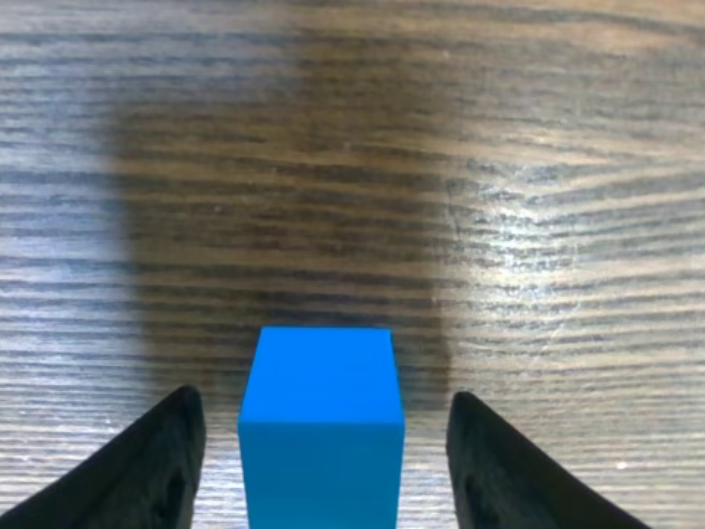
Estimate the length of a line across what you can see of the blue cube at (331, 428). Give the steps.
True span ≈ 2.5 cm
Edges: (238, 428), (403, 428)
Span in the image = 403 − 238 = 165 px
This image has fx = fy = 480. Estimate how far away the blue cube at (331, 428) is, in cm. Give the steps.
Distance from the camera = focal length × true span / span in the image = 480 × 2.5 / 165 = 7.3 cm
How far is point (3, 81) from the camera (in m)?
0.08
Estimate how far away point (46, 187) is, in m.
0.09
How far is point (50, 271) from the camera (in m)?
0.09
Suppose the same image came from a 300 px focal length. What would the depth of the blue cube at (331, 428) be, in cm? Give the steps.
Distance from the camera = focal length × true span / span in the image = 300 × 2.5 / 165 = 4.5 cm
